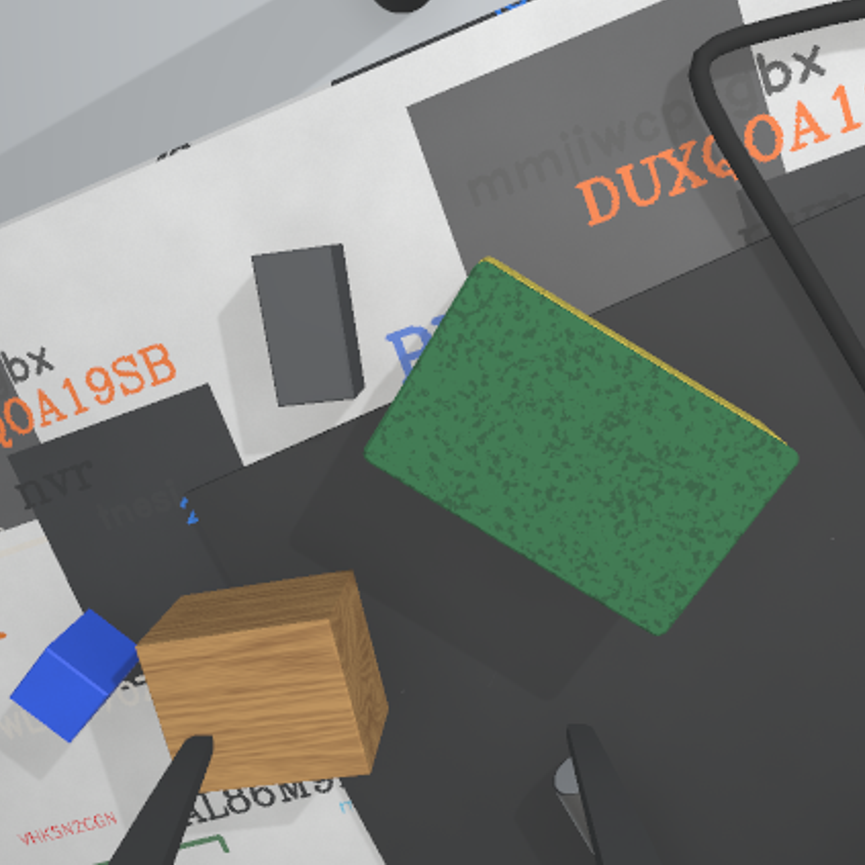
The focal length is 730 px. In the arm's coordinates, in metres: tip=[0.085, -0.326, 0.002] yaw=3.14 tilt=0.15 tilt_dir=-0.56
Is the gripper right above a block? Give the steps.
Block: at (268, 681)
Where the gripper would land: (441, 541)
Gap right in the image ≈ -0.050 m
Gap up in the image ≈ -0.032 m
Image right, in the arm's axes = (cos(yaw), sin(yaw)) = (cos(3.14), sin(3.14)) = (-1.000, 0.002)
Image up, in the arm's axes = (-sin(yaw), cos(yaw)) = (-0.002, -1.000)
Move = gap right × image right + gap up × image up = -0.050 × (-1.000, 0.002) + (-0.032) × (-0.002, -1.000) = (0.050, 0.032) m
New position = tip + move = (0.085, -0.326) + (0.050, 0.032) = (0.135, -0.294) m
Length of the move = √(0.050² + 0.032²) = 0.059 m
Lined up (within 0.02 m)? 0.059 ≥ 0.02, so no
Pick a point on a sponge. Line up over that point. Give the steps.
Sponge: at (577, 448)
Where the gripper would land: (441, 541)
Gap right in the image ≈ 0.042 m
Gap up in the image ≈ 0.042 m
Image right, in the arm's axes = (cos(yaw), sin(yaw)) = (cos(3.14), sin(3.14)) = (-1.000, 0.002)
Image up, in the arm's axes = (-sin(yaw), cos(yaw)) = (-0.002, -1.000)
Move = gap right × image right + gap up × image up = 0.042 × (-1.000, 0.002) + 0.042 × (-0.002, -1.000) = (-0.042, -0.042) m
New position = tip + move = (0.085, -0.326) + (-0.042, -0.042) = (0.043, -0.368) m
Length of the move = √((-0.042)² + (-0.042)²) = 0.059 m
Lined up to begin with (within 0.02 m)? 0.059 ≥ 0.02, so no
